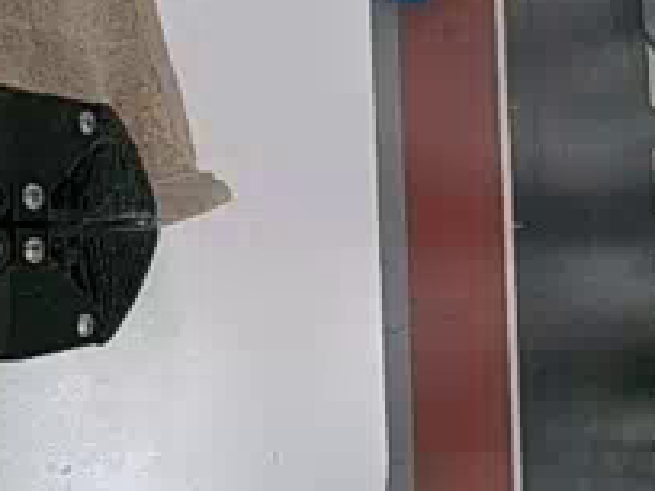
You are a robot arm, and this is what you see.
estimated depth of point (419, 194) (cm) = 231
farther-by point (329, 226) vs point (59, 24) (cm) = 13
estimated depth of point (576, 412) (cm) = 368
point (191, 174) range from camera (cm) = 31
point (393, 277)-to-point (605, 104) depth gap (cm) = 242
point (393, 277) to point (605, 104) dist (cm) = 314
